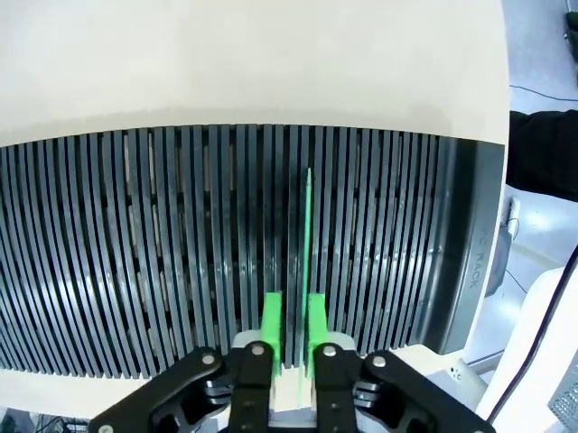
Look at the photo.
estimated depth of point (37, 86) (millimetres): 158
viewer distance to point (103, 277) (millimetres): 184
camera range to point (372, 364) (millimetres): 94
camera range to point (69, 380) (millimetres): 218
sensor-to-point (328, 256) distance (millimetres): 220
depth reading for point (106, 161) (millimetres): 166
